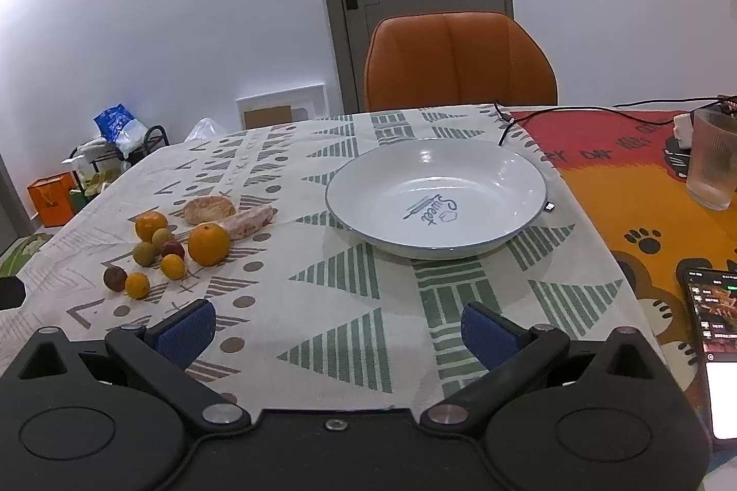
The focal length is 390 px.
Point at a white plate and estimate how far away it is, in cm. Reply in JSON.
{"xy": [421, 198], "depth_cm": 38.5}
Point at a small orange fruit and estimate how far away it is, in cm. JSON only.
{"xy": [209, 241], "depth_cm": 34.2}
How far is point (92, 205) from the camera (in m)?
0.531
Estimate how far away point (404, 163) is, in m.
0.419
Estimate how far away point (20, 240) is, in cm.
212.3
